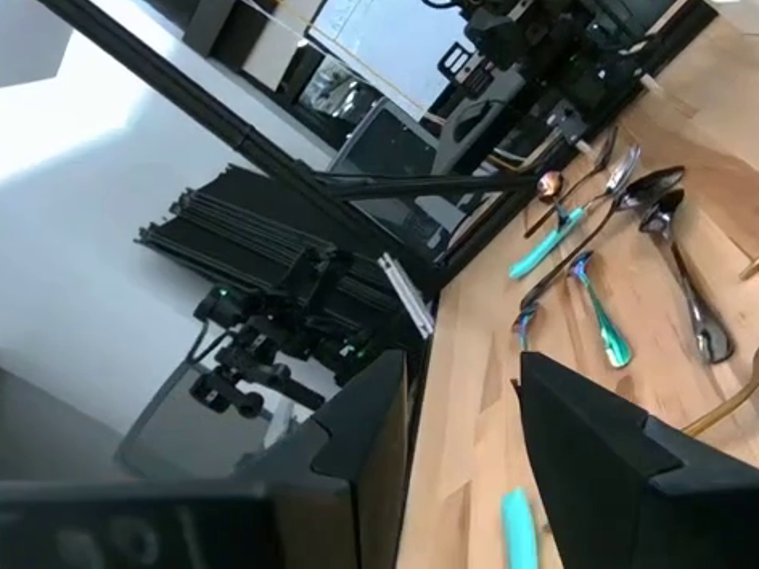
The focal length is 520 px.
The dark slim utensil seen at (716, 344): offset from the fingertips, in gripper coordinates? Right 164 millimetres, then down 89 millimetres, then forward 178 millimetres
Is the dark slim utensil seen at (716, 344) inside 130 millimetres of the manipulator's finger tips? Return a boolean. False
